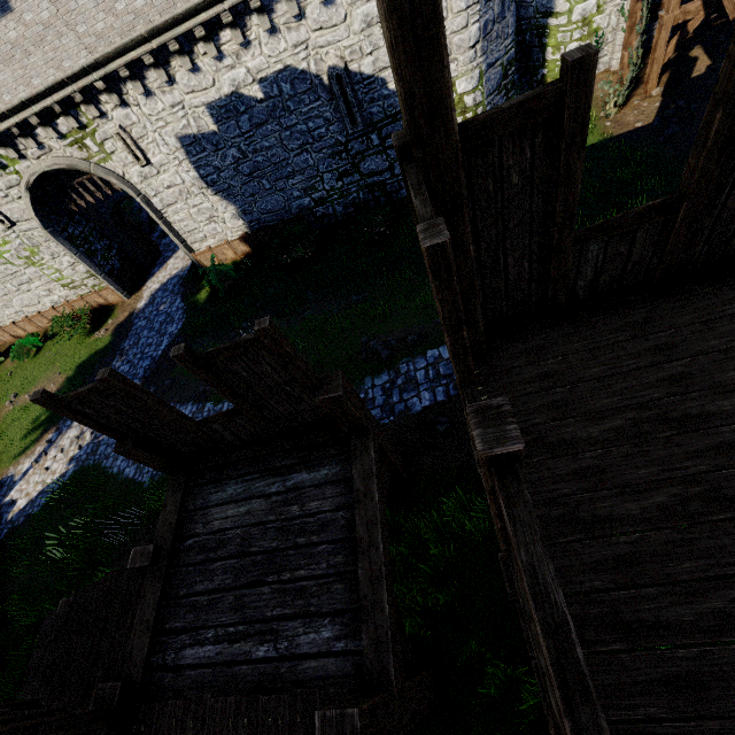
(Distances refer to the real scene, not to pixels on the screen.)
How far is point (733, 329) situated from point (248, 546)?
220 inches

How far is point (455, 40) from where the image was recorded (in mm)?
12625

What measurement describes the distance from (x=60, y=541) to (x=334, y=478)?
12.8 m

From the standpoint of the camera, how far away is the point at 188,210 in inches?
656

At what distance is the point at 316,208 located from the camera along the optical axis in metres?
17.1

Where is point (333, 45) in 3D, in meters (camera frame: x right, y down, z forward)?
(-1.15, -10.93, 12.47)

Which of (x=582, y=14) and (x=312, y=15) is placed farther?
(x=582, y=14)

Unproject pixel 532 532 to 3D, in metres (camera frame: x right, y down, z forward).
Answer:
(0.43, 0.43, 0.96)

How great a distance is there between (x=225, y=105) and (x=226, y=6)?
9.45ft

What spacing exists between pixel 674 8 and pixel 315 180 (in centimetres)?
1422

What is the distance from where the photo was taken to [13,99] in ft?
41.1

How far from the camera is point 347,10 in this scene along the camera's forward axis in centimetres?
1181

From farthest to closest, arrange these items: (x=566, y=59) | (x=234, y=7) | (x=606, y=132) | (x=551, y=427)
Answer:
(x=606, y=132)
(x=234, y=7)
(x=551, y=427)
(x=566, y=59)

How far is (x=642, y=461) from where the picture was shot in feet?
9.17

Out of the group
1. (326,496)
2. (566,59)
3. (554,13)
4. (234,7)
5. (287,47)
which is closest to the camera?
(566,59)

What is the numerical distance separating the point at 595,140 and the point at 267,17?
12.8 metres

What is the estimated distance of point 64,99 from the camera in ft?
42.8

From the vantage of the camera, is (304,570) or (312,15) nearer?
(304,570)

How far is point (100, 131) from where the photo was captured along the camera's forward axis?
13.9 metres

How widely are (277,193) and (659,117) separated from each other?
51.0ft

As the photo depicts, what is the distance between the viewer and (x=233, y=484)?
536 centimetres

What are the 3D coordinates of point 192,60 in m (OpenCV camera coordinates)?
(-5.95, -10.44, 12.48)

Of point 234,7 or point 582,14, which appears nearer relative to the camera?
point 234,7
